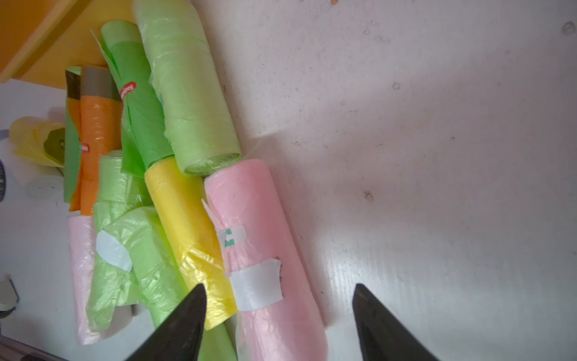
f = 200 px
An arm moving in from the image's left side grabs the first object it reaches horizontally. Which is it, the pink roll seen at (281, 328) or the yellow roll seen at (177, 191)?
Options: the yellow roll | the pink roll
the yellow roll
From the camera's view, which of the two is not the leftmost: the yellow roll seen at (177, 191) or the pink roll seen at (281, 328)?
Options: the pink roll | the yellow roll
the pink roll
